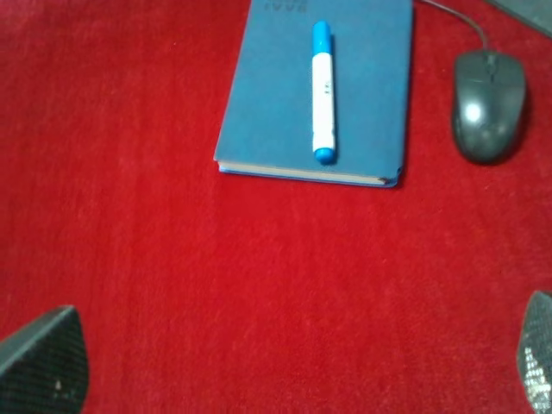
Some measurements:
Q1. what is distance of the pen located at <321, 90> to the camera
Report lengths in cm. Round it. Just the number.
A1. 45

Q2. what is distance of point <450, 390> to the camera
Report lengths in cm. Round it. Just the number.
A2. 36

Q3. what is distance of point <385, 104> to the camera
Report lengths in cm. Round it. Just the number.
A3. 45

Q4. what is distance of the mouse located at <489, 103> to the camera
Report lengths in cm. Round it. Just the number.
A4. 42

Q5. what is distance of the notebook located at <266, 103> to the camera
Report lengths in cm. Round it. Just the number.
A5. 46

